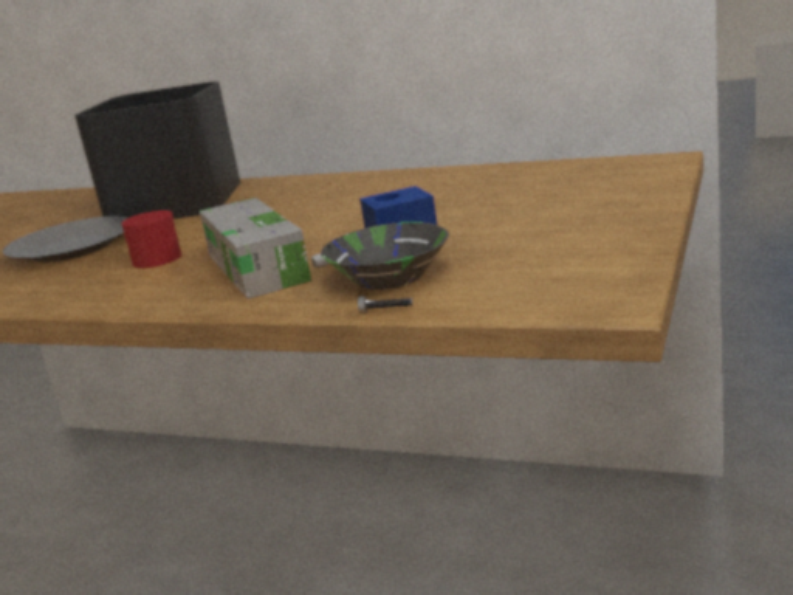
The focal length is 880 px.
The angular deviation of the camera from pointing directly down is 69 deg.
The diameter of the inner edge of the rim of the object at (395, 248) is 11.9 cm.
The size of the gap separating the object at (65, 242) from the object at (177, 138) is 0.8 cm.
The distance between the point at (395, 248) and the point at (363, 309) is 13.9 cm.
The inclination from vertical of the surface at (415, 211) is 0 deg.
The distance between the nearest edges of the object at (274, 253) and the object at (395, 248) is 1.9 cm.
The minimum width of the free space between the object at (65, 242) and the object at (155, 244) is 6.4 cm.
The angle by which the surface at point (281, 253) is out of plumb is 0 deg.
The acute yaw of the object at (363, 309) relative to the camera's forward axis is 76 deg.
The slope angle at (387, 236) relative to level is 50 deg.
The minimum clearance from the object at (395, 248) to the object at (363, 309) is 3.1 cm.
